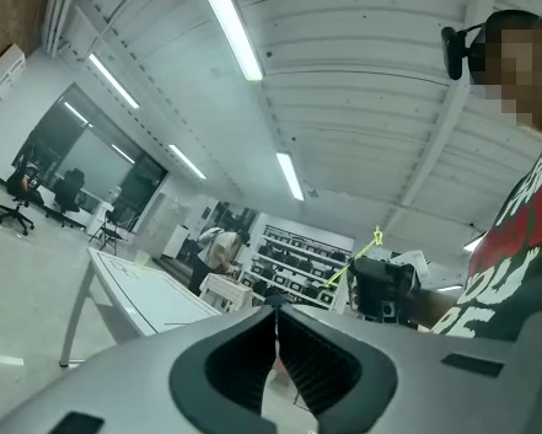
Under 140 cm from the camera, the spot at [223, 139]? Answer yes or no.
no
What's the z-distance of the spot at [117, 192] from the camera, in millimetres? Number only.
3782
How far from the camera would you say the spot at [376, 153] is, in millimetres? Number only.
2117
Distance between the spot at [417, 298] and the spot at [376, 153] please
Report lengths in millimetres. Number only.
2349
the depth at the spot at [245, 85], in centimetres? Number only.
201.9
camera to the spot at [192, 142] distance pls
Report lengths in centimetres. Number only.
371.7
